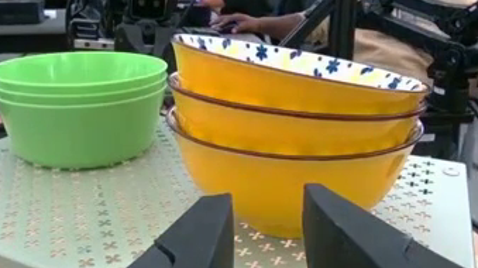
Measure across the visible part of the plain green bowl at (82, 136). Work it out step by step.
Actual size ≈ 9.4 cm
Edges: (7, 133), (155, 127)
Size in the image = sqrt((155 - 7)^2 + (133 - 127)^2) = 148 px
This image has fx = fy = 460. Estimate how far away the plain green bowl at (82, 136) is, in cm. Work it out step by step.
Depth = focal length * actual size / size in the image = 460 * 9.4 / 148 = 29.2 cm
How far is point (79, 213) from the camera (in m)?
0.233
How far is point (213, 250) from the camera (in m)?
0.072
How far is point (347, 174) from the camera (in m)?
0.191
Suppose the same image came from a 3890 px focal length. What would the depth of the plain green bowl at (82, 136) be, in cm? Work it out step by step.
Depth = focal length * actual size / size in the image = 3890 * 9.4 / 148 = 247.1 cm
